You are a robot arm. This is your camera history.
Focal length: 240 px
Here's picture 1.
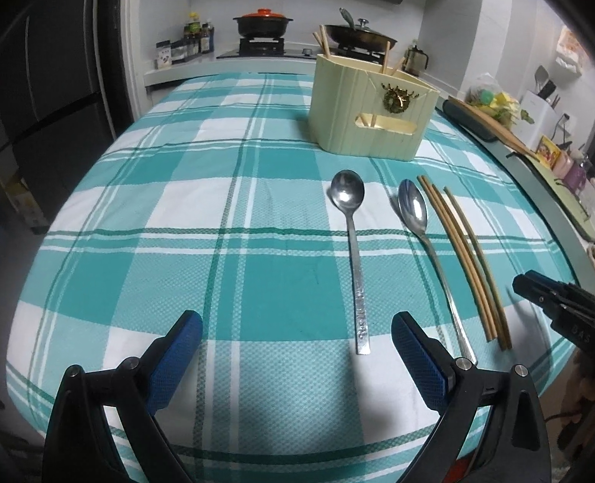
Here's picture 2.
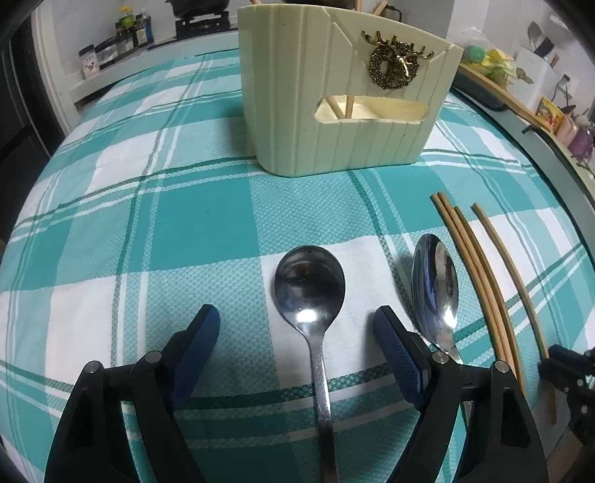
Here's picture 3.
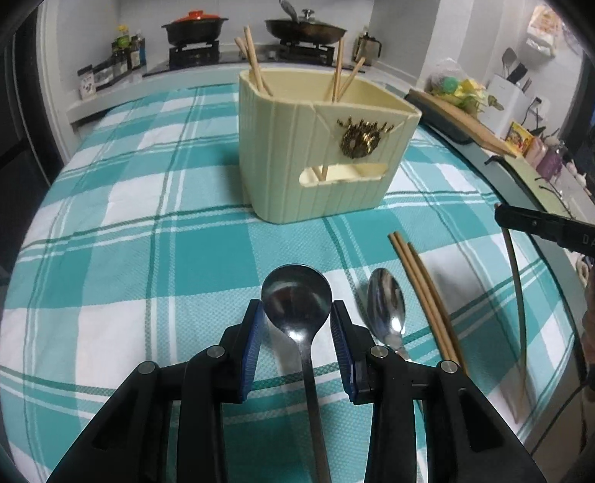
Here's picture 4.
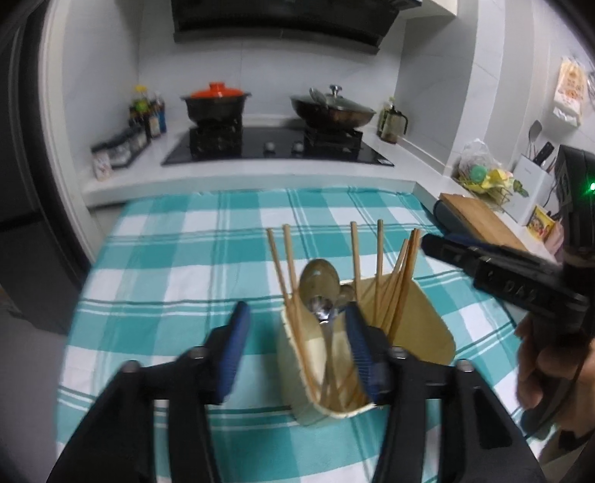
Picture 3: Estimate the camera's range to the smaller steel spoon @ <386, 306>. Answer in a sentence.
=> From the lens, the smaller steel spoon @ <386, 306> is about 16.7 cm away.
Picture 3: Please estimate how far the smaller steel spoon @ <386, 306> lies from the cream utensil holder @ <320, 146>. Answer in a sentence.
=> Measured point to point, the smaller steel spoon @ <386, 306> and the cream utensil holder @ <320, 146> are 13.4 cm apart.
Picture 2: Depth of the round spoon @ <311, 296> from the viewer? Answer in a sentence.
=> The photo places the round spoon @ <311, 296> at a depth of 11.2 cm.
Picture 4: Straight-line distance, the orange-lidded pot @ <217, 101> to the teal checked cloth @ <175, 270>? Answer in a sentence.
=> As the crow flies, the orange-lidded pot @ <217, 101> to the teal checked cloth @ <175, 270> is 55.5 cm.
